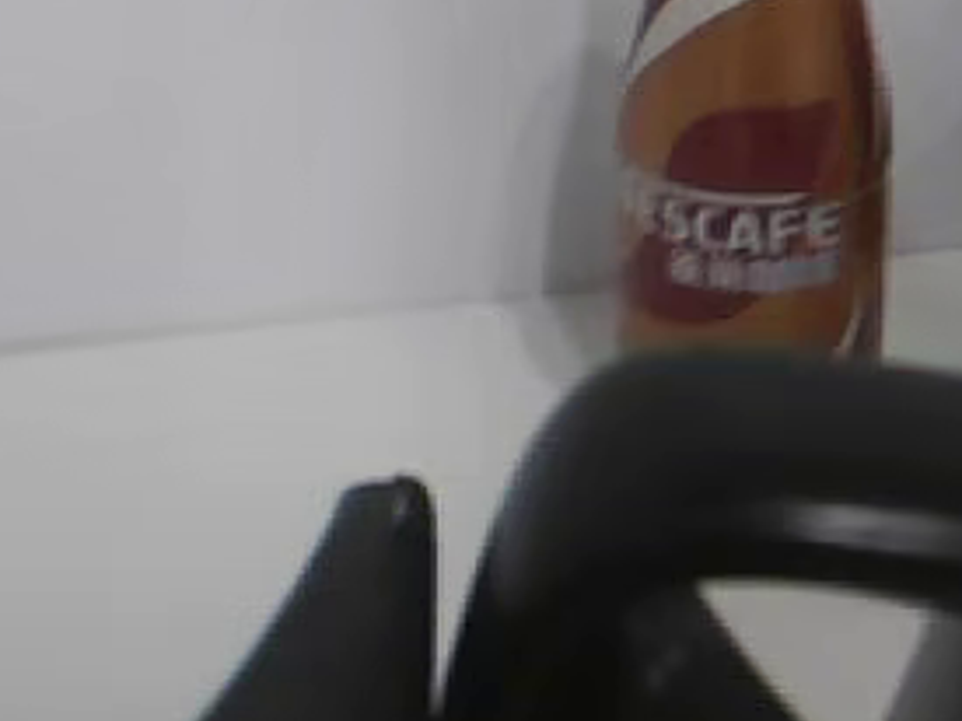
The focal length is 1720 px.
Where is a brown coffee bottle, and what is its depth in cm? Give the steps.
Pixel: (753, 120)
Edge pixels: (645, 12), (865, 12)
Size in pixels = 865 − 645 = 220 px
True size ≈ 4.2 cm
Distance = focal length × true size / size in pixels = 1720 × 4.2 / 220 = 32.8 cm
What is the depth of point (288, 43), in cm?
39.9
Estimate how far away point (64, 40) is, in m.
0.39
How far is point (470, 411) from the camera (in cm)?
38.4
